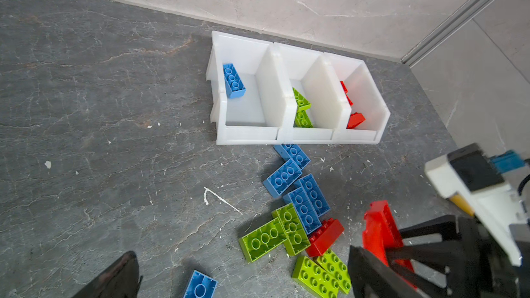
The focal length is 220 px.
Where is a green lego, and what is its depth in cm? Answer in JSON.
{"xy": [310, 276], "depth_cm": 30.8}
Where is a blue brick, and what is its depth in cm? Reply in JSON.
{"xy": [298, 196], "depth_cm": 35.5}
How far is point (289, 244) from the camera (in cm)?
31.7
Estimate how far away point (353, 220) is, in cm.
39.9
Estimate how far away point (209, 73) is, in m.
0.409
